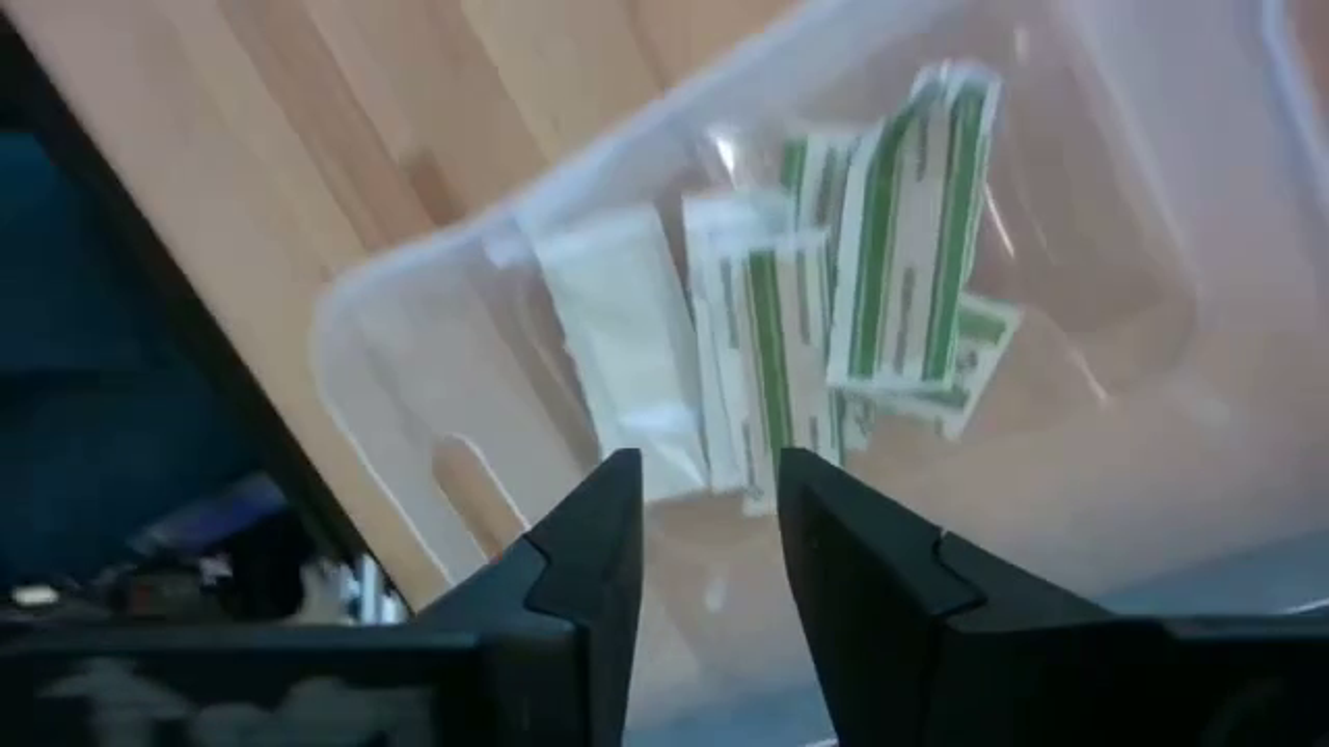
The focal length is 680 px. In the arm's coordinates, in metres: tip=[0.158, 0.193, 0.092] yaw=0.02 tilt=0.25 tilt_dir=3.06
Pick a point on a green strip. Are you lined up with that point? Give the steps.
Green strip: at (763, 287)
Going straight down, the gripper lands at: (777, 335)
Offset right in the image ≈ -0.005 m
Offset up in the image ≈ 0.014 m
Image right, in the arm's axes = (cos(yaw), sin(yaw)) = (cos(0.02), sin(0.02)) = (1.000, 0.020)
Image up, in the arm's axes = (-sin(yaw), cos(yaw)) = (-0.020, 1.000)
Move = offset right * image right + offset up * image up = -0.005 * (1.000, 0.020) + 0.014 * (-0.020, 1.000) = (-0.005, 0.014) m
Target = tip + move = (0.158, 0.193) + (-0.005, 0.014) = (0.153, 0.207) m
Length of the move = sqrt((-0.005)^2 + 0.014^2) = 0.015 m
Lined up (within 0.02 m)? 0.015 < 0.02, so yes
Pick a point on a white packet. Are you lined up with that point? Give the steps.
White packet: at (611, 279)
Going straight down, the gripper lands at: (777, 335)
Offset right in the image ≈ -0.050 m
Offset up in the image ≈ 0.012 m
Image right, in the arm's axes = (cos(yaw), sin(yaw)) = (cos(0.02), sin(0.02)) = (1.000, 0.020)
Image up, in the arm's axes = (-sin(yaw), cos(yaw)) = (-0.020, 1.000)
Move = offset right * image right + offset up * image up = -0.050 * (1.000, 0.020) + 0.012 * (-0.020, 1.000) = (-0.050, 0.011) m
Target = tip + move = (0.158, 0.193) + (-0.050, 0.011) = (0.108, 0.204) m
Length of the move = sqrt((-0.050)^2 + 0.011^2) = 0.051 m
Lined up (within 0.02 m)? 0.051 >= 0.02, so no
